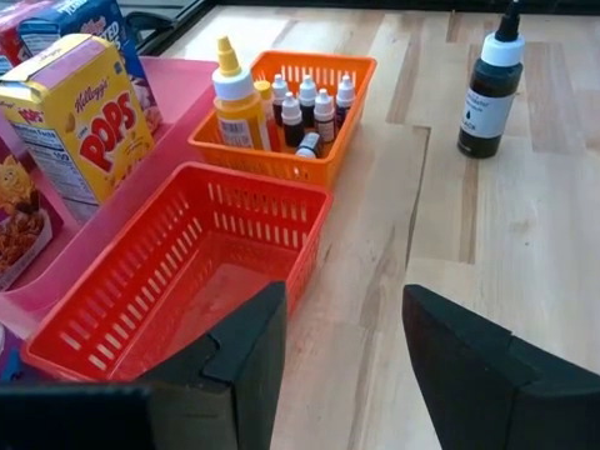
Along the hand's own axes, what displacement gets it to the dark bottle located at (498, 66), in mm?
126 mm right / 67 mm up / 217 mm forward
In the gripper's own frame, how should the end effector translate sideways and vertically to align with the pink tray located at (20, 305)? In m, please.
0.161 m left / 0.054 m down
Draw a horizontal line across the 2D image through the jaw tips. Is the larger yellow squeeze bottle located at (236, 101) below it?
No
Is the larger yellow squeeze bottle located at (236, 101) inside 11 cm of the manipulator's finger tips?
No
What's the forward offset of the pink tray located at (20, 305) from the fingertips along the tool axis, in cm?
8.6 cm
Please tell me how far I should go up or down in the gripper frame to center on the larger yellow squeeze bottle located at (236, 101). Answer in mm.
43 mm up
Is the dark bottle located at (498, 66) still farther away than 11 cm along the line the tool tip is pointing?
Yes
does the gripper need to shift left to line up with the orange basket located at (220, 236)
Yes
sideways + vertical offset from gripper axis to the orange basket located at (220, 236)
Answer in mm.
78 mm left / 54 mm down
